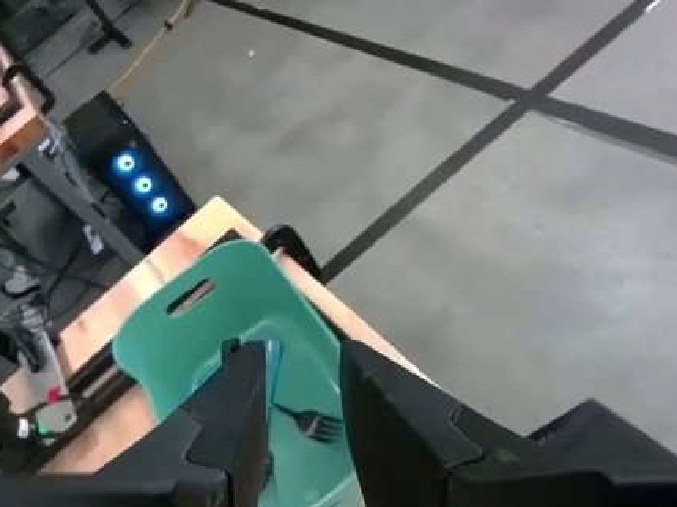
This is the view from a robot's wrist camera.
The photo places the dark fork at (x=321, y=427) at a depth of 19.1 in.
Compared with the jaws, the dark fork at (x=321, y=427) is off to the right.
In the end effector frame, the vertical misalignment between the approach axis and the dark fork at (x=321, y=427) is 9.7 in down.
